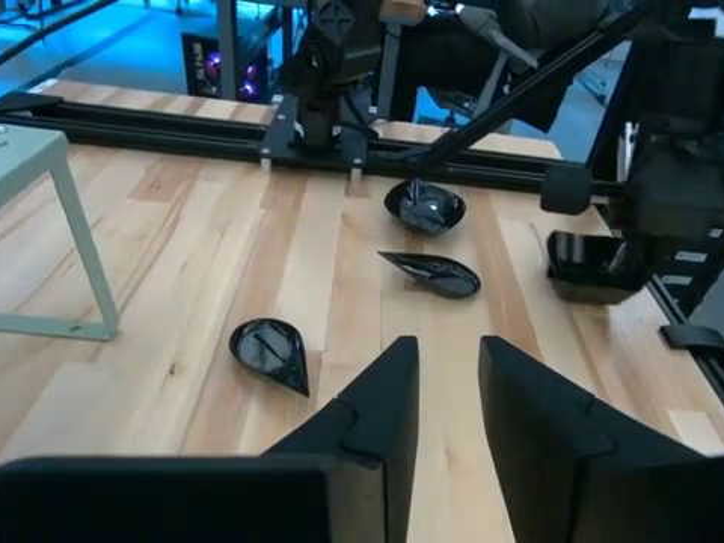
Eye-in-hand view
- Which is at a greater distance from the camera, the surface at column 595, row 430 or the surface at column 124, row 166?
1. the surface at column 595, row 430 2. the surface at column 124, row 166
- 2
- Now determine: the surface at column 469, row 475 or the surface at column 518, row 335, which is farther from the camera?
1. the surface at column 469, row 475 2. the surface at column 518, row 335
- 2
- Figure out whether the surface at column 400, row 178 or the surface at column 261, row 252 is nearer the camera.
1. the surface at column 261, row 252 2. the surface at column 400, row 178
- 1
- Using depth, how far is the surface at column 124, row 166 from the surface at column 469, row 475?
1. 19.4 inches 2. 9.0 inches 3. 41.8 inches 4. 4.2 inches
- 1
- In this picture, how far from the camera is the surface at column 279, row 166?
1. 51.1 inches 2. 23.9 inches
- 2
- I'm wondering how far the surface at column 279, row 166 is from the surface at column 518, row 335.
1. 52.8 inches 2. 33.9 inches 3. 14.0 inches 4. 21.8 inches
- 3
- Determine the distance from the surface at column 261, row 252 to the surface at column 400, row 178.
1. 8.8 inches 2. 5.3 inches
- 1
